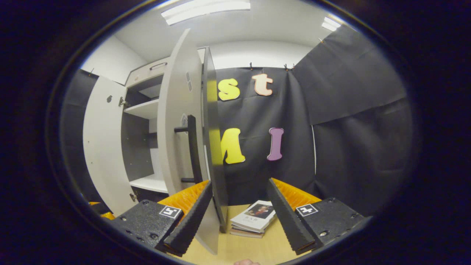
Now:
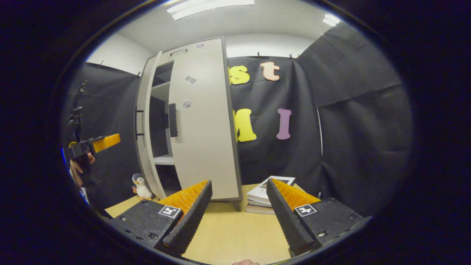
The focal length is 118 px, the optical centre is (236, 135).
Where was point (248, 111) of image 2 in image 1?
[237, 130]
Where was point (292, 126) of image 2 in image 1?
[284, 146]
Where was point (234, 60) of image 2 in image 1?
[224, 73]
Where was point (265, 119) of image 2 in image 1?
[255, 139]
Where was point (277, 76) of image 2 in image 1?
[270, 91]
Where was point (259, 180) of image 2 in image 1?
[246, 202]
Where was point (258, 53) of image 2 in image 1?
[250, 64]
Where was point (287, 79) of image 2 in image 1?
[280, 94]
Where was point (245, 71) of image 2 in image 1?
[236, 85]
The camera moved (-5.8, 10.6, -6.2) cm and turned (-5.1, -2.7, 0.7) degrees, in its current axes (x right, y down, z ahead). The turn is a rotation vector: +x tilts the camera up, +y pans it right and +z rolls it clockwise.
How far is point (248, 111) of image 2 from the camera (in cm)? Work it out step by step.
Same point in image 1: (237, 130)
Lens distortion: small
Without the rotation = (237, 130) rotated by (5.1, 2.7, -0.7) degrees = (242, 119)
Disparity in y = 119 − 111 = 8 px, too small to triangulate
Estimated depth ≈ 98.3 cm
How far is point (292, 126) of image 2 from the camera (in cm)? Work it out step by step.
Same point in image 1: (284, 146)
Lens distortion: too large to triangulate
Estimated depth ≈ 95.3 cm
